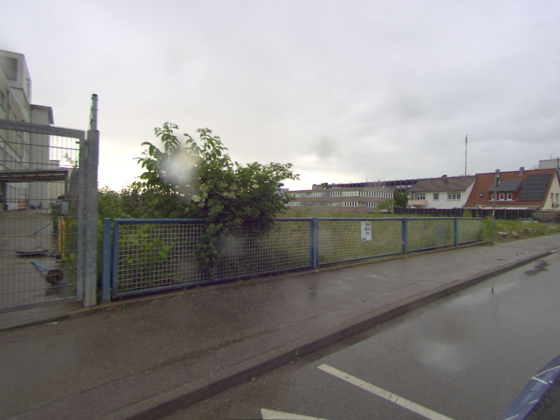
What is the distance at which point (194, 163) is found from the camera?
645cm

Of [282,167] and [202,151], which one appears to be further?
[282,167]

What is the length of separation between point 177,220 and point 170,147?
1.29m

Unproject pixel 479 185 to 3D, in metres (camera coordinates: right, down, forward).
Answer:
(36.21, -4.34, 65.01)

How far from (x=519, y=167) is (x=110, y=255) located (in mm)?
70740

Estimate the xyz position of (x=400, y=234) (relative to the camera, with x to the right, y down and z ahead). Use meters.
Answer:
(3.46, 0.67, 10.20)

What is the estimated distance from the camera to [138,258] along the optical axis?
472cm

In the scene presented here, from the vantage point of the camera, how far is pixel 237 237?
6.05 m

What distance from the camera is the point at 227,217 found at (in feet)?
18.4

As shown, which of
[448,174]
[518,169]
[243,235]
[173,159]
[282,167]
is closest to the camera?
[173,159]

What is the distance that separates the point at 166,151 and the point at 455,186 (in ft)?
229

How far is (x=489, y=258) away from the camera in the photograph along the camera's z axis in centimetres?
1023

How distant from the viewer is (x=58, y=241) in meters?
3.97

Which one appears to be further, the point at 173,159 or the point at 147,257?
the point at 173,159

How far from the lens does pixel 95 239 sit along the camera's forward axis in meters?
4.66

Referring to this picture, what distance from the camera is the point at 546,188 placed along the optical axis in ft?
183

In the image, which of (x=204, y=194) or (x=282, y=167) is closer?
(x=204, y=194)

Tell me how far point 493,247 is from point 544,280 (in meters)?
6.04

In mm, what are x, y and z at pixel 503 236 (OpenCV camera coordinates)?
(11452, 1323, 18417)

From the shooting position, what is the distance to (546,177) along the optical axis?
187ft

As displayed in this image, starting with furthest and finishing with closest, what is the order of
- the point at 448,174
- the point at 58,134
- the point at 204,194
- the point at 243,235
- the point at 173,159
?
the point at 448,174 > the point at 243,235 > the point at 173,159 > the point at 204,194 > the point at 58,134

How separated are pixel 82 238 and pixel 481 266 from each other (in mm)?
8695

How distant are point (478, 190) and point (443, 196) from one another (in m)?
6.02
